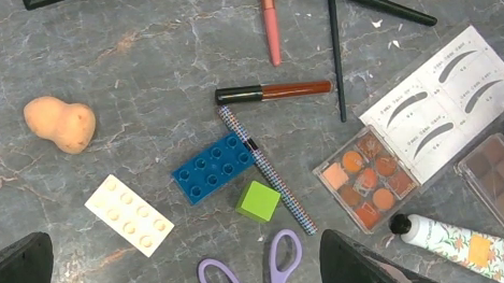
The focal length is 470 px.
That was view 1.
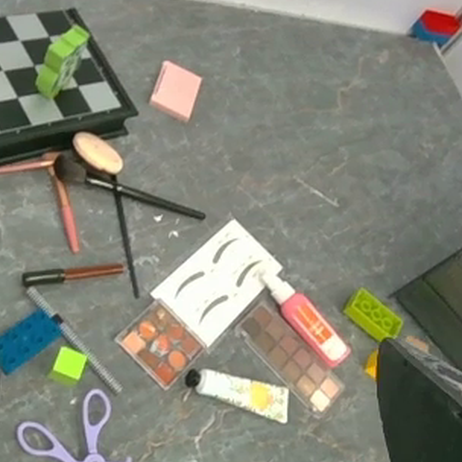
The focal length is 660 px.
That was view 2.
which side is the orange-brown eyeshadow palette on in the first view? Right
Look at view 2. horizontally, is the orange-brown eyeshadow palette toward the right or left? Left
